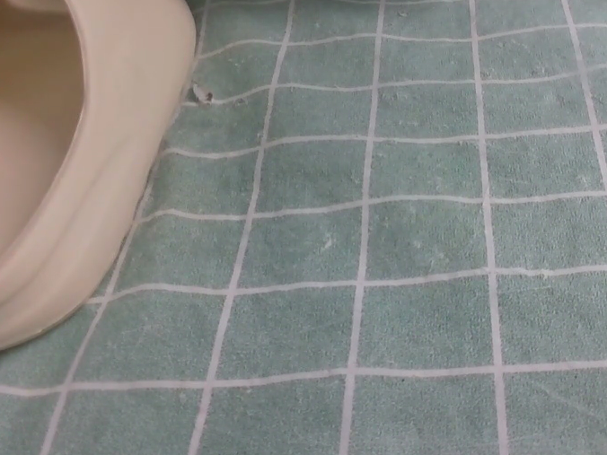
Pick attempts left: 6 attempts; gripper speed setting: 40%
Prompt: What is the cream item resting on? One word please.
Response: cloth

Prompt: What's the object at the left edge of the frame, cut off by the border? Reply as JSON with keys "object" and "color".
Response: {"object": "smooth curved plastic-looking item with an open hollow", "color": "cream"}

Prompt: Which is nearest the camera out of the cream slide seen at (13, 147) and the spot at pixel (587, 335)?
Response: spot at pixel (587, 335)

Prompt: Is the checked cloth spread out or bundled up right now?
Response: spread out

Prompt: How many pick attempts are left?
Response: 6 attempts

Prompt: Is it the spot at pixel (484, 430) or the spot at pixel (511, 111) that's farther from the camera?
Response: spot at pixel (511, 111)

